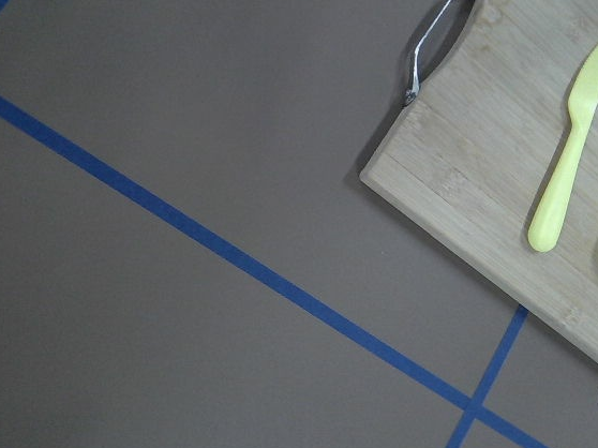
When you look at this picture and think about how far things are from the camera, which would you say is nearer, the surface at (390, 239) or the surface at (61, 332)?

The surface at (61, 332).

Checking: how far is the surface at (200, 127) from my camera right now?

309 mm.

How far away does the surface at (102, 379) sit from the point where this was shot?

292 mm.

Please tell me the depth of the surface at (160, 75) as seen from the camera.

303 mm.

